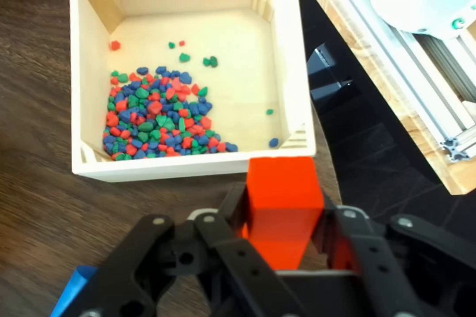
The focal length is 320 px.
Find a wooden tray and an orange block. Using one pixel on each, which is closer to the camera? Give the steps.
Wooden tray: pixel (176, 168), depth: about 18.7 cm
Orange block: pixel (284, 182), depth: about 14.7 cm
Comparison: 14.7 < 18.7
Answer: orange block
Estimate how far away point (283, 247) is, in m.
0.158
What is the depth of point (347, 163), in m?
1.284
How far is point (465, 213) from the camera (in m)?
1.244
